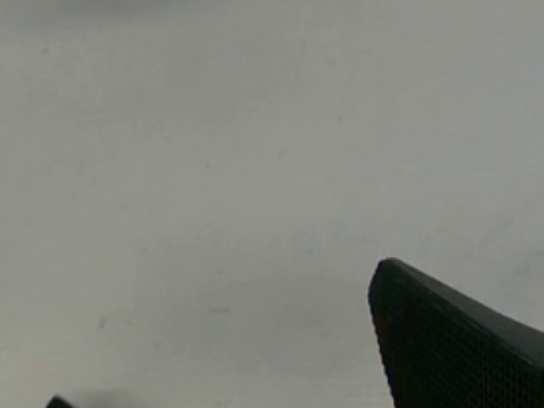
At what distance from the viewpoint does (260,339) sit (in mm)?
373

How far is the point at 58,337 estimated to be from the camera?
0.40 meters

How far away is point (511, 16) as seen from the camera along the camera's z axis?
1.319 ft

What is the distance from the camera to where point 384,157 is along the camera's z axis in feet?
1.28

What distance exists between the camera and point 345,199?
15.28 inches

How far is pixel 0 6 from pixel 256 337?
29.0 cm

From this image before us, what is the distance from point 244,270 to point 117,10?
0.19 metres

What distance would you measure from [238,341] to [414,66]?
163 millimetres

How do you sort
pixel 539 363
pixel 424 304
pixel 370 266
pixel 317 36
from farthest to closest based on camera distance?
pixel 317 36
pixel 370 266
pixel 424 304
pixel 539 363

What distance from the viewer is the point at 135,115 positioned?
438 mm

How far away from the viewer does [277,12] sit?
43.9 cm

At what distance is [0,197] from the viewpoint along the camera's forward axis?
0.44 metres

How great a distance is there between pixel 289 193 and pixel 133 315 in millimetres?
100

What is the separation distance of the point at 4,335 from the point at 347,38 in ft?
0.80

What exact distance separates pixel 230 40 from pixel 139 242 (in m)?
0.13

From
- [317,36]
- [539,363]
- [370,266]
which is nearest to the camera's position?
[539,363]

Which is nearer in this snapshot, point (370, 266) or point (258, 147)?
point (370, 266)

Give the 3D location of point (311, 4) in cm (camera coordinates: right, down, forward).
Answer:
(2.1, -11.0, 43.5)

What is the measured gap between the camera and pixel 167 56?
0.45 meters

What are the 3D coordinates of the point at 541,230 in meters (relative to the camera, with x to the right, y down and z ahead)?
(0.115, 0.011, 0.360)

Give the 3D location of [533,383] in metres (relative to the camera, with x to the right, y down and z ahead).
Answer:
(0.029, 0.020, 0.094)

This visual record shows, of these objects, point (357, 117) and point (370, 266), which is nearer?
point (370, 266)
